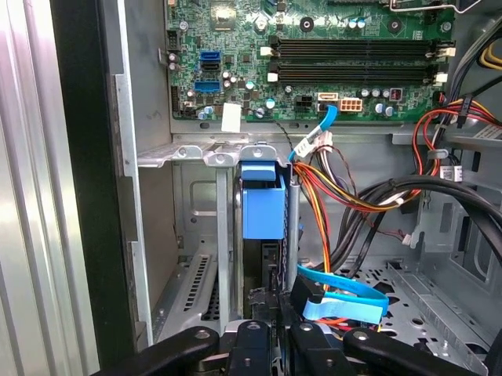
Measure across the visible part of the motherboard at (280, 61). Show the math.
Real span ≈ 24.3 cm
Edges: (166, 61), (447, 61)
Span in the image = 447 - 166 = 281 px
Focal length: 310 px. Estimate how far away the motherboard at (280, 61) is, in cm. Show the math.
Depth = focal length · real span / span in the image = 310 · 24.3 / 281 = 26.8 cm
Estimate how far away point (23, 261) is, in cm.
34.2
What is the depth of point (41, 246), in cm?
33.9
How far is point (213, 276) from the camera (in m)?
0.278
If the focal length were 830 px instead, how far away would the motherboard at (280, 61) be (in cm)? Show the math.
Depth = focal length · real span / span in the image = 830 · 24.3 / 281 = 71.8 cm
